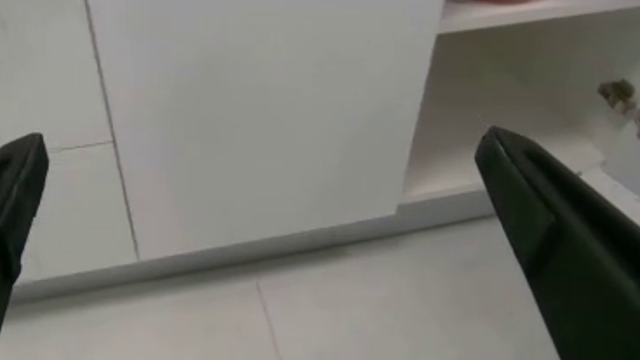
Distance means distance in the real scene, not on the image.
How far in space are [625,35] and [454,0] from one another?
32.4 cm

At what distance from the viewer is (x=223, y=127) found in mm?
659

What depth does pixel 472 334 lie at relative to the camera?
33.88 inches

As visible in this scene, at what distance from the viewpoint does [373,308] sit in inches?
34.27

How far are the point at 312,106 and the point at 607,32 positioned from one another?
52.8 cm

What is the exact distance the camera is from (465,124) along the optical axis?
3.331ft

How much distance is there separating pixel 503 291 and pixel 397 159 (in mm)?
300

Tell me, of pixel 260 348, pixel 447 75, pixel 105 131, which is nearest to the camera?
pixel 105 131

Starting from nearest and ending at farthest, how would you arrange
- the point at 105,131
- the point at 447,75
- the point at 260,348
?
the point at 105,131 → the point at 260,348 → the point at 447,75

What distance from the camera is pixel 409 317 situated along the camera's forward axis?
869 millimetres

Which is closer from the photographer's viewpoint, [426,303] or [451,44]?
[426,303]

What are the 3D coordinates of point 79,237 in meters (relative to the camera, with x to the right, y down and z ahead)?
(-0.309, 0.075, 0.697)

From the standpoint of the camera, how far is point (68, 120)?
0.59 m

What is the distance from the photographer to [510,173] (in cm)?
12.2

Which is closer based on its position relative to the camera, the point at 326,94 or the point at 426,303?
the point at 326,94

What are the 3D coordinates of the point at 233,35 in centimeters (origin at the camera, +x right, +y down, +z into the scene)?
(-9.1, -15.0, 59.3)

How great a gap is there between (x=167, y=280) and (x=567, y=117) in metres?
0.72

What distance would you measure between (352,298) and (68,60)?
1.766ft

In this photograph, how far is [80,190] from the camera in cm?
65.4

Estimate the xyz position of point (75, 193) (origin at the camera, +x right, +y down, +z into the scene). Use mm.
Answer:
(-294, 17, 655)

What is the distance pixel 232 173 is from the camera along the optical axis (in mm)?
707

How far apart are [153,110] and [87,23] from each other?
0.12 meters

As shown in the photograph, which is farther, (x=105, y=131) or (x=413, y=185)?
(x=413, y=185)
